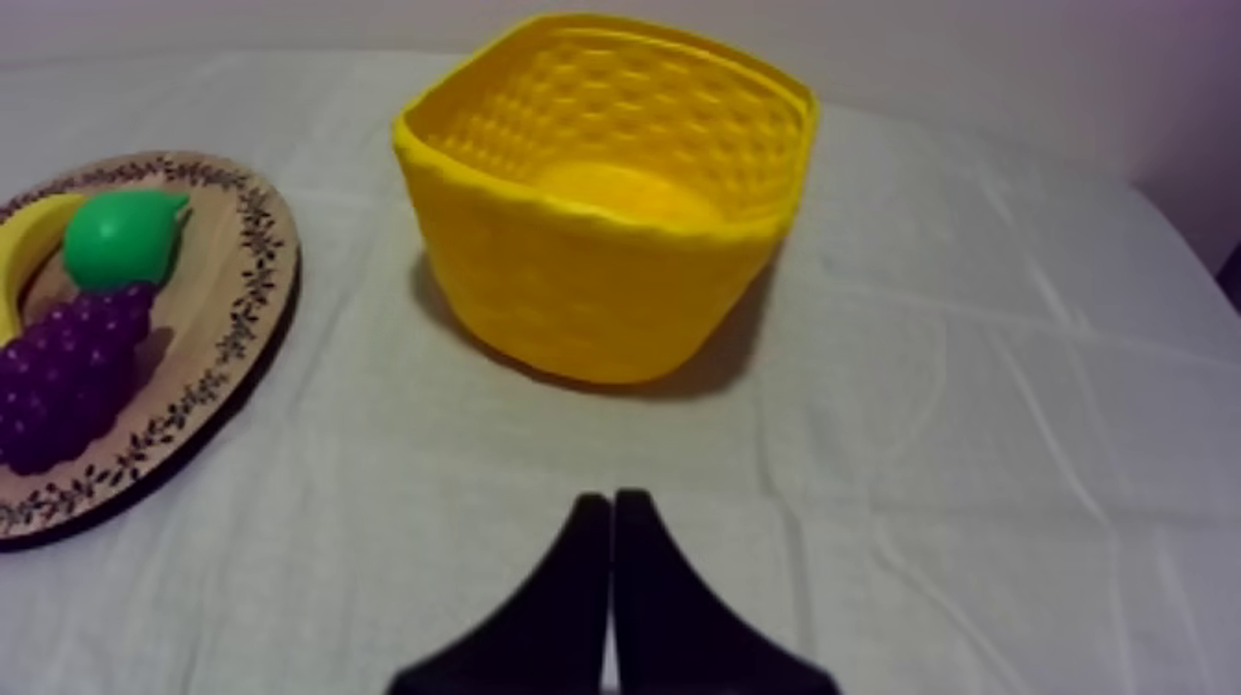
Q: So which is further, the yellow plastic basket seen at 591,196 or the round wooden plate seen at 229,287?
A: The yellow plastic basket is farther.
